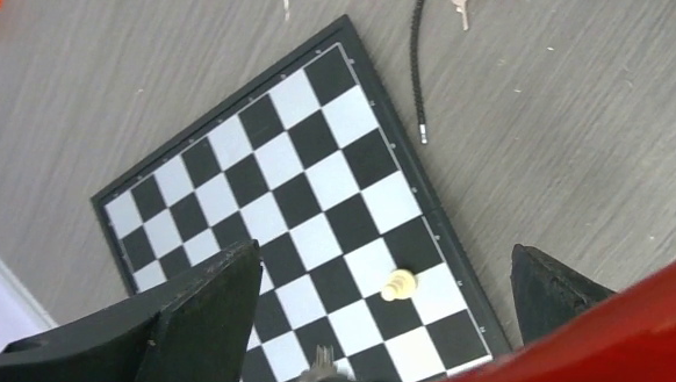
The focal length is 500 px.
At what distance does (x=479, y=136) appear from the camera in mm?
349

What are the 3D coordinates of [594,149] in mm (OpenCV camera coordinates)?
(169, -28, 313)

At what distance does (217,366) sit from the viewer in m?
0.113

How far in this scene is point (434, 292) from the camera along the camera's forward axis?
352 mm

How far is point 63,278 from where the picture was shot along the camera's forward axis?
56.9 cm

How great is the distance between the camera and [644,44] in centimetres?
29.6

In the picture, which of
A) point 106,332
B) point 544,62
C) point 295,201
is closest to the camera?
point 106,332

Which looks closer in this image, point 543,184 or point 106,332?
point 106,332

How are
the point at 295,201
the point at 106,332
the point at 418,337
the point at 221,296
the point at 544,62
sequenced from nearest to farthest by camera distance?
the point at 106,332 → the point at 221,296 → the point at 544,62 → the point at 418,337 → the point at 295,201

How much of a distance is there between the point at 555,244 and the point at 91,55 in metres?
0.473

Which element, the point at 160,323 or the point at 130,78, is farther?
the point at 130,78

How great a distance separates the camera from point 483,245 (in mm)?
353

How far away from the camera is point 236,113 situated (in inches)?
16.64

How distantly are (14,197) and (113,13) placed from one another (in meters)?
0.246

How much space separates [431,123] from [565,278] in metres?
0.272

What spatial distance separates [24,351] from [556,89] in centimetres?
32.7

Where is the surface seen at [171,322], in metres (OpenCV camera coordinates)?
(-0.029, 0.023, 0.091)

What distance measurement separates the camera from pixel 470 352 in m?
0.344

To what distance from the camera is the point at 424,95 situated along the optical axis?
36.6cm

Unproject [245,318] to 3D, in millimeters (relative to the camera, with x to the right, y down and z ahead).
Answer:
(-23, 33, 133)

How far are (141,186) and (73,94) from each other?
0.146m

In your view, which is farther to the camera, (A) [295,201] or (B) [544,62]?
(A) [295,201]

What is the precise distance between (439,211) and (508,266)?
6.3 cm
